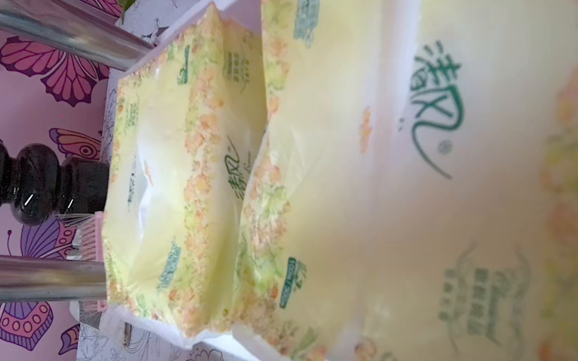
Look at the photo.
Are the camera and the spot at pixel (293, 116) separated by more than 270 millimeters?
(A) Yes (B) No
(B) No

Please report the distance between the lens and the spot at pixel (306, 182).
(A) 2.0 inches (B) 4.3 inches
(B) 4.3 inches

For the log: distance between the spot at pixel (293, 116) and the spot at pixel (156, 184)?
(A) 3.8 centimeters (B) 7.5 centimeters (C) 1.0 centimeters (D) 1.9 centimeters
(B) 7.5 centimeters

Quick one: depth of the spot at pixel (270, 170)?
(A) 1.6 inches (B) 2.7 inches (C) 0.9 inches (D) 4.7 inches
(D) 4.7 inches

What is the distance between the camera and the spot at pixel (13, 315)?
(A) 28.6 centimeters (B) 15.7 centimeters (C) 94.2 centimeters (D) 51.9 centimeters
(D) 51.9 centimeters

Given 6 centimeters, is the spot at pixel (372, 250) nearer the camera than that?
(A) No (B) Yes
(A) No

